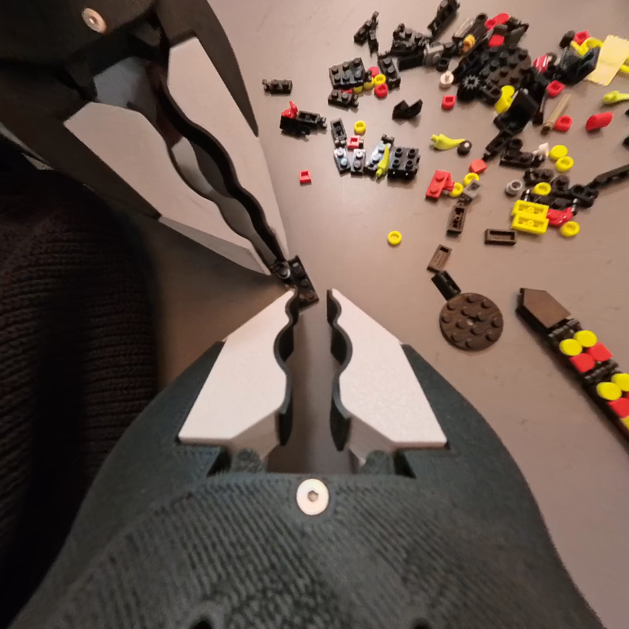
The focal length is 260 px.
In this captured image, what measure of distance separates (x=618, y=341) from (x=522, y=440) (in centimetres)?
7.1

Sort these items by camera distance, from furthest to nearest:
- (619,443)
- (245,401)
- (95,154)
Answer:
(619,443) > (95,154) > (245,401)

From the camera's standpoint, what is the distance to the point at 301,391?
0.156 m

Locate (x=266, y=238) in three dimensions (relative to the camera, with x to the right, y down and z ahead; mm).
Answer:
(-28, -44, 152)

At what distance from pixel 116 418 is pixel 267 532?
140 mm

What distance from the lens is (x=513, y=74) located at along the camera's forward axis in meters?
0.167

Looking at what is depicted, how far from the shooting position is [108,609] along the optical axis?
0.124ft

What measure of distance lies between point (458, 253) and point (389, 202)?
5.3 centimetres

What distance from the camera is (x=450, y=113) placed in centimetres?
17.4

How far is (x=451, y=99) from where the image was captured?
17.3cm

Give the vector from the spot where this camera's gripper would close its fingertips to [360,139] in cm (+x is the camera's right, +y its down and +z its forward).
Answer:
(3.2, -10.6, 2.8)

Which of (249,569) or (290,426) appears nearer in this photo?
(249,569)

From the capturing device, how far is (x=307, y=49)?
202 mm

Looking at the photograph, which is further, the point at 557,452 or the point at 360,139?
the point at 360,139

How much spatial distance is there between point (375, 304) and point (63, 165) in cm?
15.1

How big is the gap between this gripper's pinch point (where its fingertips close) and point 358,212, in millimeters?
62

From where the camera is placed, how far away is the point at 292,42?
0.206 meters

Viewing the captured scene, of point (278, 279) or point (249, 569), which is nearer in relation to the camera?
point (249, 569)

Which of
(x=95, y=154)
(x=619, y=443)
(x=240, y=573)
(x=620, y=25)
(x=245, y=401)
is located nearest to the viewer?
(x=240, y=573)

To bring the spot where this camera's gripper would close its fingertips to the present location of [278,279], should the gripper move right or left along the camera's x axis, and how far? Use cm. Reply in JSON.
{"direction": "left", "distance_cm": 2.3}

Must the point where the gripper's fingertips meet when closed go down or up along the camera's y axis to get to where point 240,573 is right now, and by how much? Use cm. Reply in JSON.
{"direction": "down", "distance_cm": 5.5}

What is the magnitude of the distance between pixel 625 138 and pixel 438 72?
0.118 metres

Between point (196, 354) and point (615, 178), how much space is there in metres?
0.263

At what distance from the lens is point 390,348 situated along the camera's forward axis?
92 mm

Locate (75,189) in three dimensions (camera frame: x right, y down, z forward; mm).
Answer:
(-148, -78, 164)

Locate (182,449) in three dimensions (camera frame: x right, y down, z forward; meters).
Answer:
(-0.031, 0.032, 0.062)

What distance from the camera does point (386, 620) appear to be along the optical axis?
37mm
